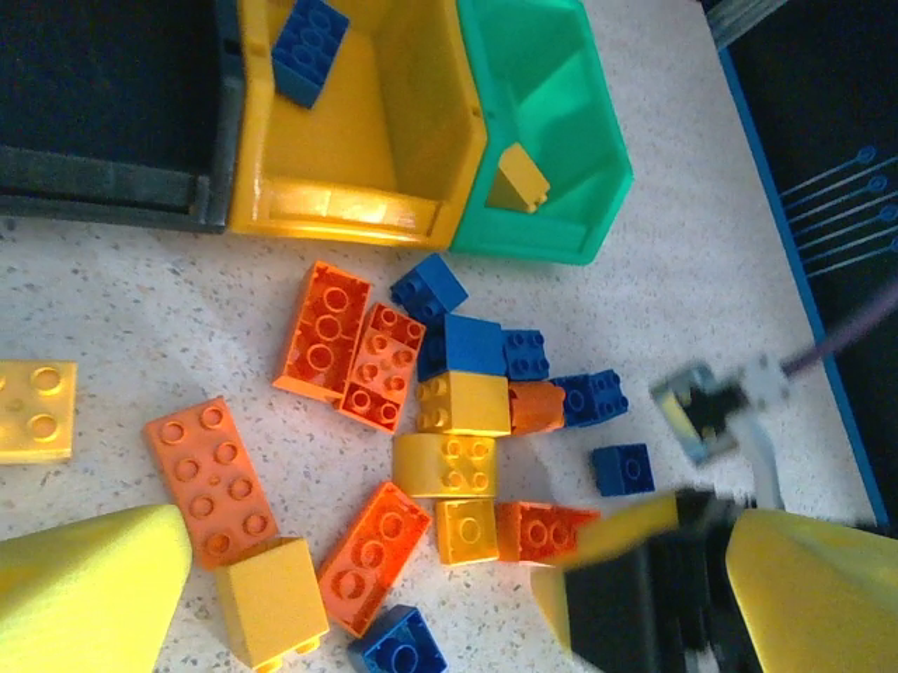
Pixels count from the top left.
Sideways distance, fingertips to the blue lego @ <303, 52> (centimetres)? Round it. Reply in plain English. Close to 9 cm left.
Relative to the fingertips, is the yellow brick @ <435, 466> or the yellow lego @ <35, 386> nearer? Reply in plain English. The yellow lego is nearest.
Work out how the tool tip must move in its own frame to touch the yellow container @ <375, 164>. (in centimetres) Round it. Reply in plain English. 5 cm left, 1 cm up and 28 cm forward.
by how far is the blue lego @ <303, 52> above or below the gripper axis in the wrist cam image
(in centimetres) Round it. Reply in plain English. I'd say 8 cm up.
In gripper-forward terms, how far away is the blue lego @ <303, 52> from the tips (centimetres)? Round it. Reply in plain English. Around 27 cm to go.
